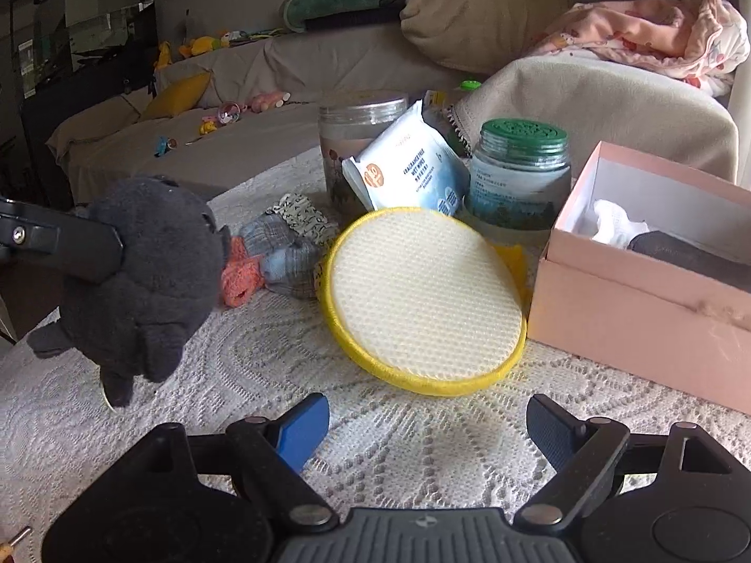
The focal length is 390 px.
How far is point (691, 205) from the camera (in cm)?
27.5
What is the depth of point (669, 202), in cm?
28.4
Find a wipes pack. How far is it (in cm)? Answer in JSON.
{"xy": [408, 166], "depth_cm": 24.7}
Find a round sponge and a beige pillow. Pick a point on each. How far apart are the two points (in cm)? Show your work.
Round sponge: at (419, 299), depth ≈ 19.0 cm
Beige pillow: at (472, 19), depth ≈ 76.7 cm
Offset across the image ≈ 71.1 cm
Depth offset = 76.7 - 19.0 = 57.7 cm
Straight-line distance = √(offset across the image² + depth offset²) = √(71.1² + 57.7²) = 91.6 cm
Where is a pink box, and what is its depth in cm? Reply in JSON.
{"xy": [636, 313], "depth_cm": 16.7}
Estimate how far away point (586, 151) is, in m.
0.350
